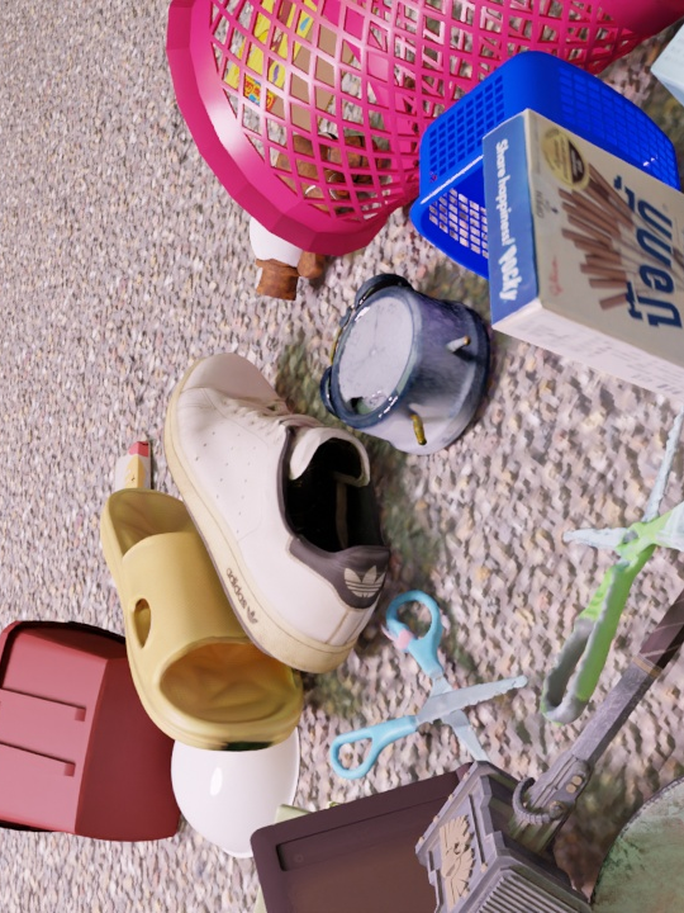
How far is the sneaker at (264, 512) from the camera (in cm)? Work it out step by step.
Edges: (204, 358), (344, 661)
Actual span parallel to the image plane ~ 19.7 cm
Span in the image = sqrt((344 - 204)**2 + (661 - 358)**2) = 334 px
Focal length ~ 1160 px
Depth = focal length * actual span / span in the image = 1160 * 19.7 / 334 = 68.4 cm
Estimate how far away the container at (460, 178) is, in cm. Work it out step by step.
Edges: (410, 219), (644, 112)
Actual span parallel to the image plane ~ 11.9 cm
Span in the image = sqrt((644 - 410)**2 + (219 - 112)**2) = 257 px
Depth = focal length * actual span / span in the image = 1160 * 11.9 / 257 = 53.7 cm
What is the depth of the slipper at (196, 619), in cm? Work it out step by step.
Edges: (113, 491), (280, 743)
Actual span parallel to the image plane ~ 18.7 cm
Span in the image = sqrt((280 - 113)**2 + (743 - 491)**2) = 302 px
Depth = focal length * actual span / span in the image = 1160 * 18.7 / 302 = 71.8 cm
